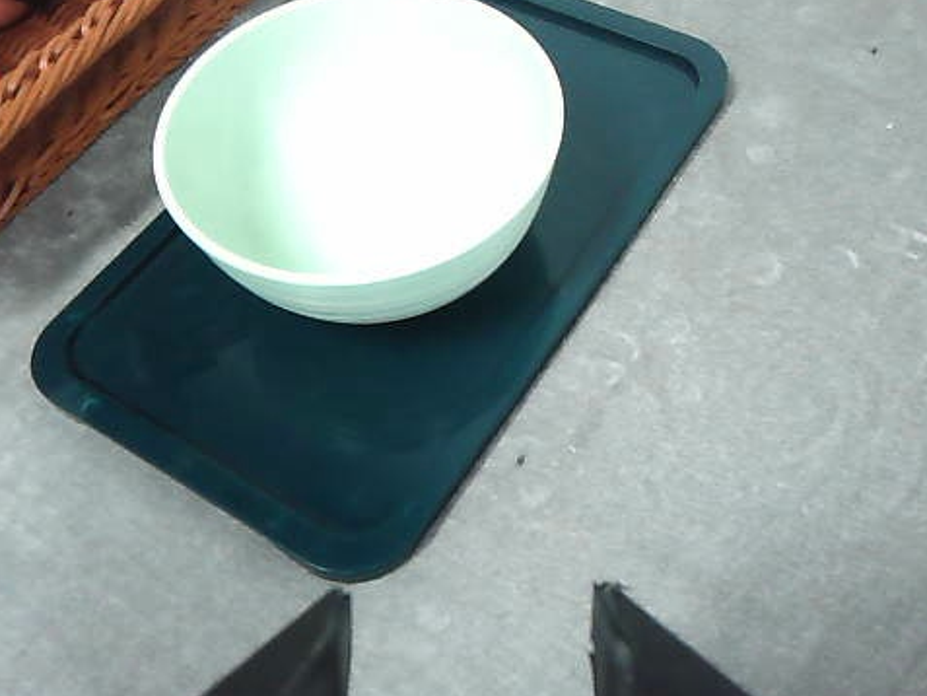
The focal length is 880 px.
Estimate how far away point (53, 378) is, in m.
0.316
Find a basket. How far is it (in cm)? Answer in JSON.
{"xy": [121, 28], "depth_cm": 32.9}
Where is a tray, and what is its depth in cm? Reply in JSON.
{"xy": [331, 436], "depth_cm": 29.9}
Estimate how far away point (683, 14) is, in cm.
39.3
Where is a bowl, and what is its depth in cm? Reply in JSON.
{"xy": [354, 154], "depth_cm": 33.8}
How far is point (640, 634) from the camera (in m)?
0.108
